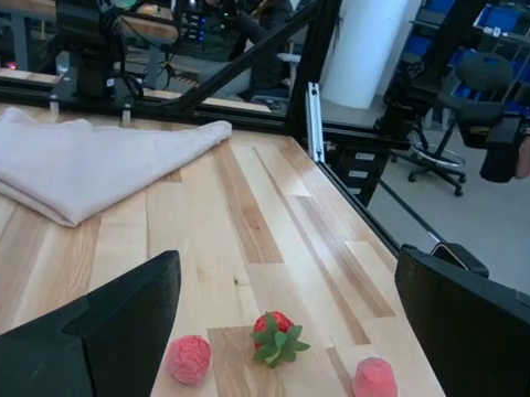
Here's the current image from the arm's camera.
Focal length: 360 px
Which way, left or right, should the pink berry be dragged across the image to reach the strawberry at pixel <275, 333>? Right
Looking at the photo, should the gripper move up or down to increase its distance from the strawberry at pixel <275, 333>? Up
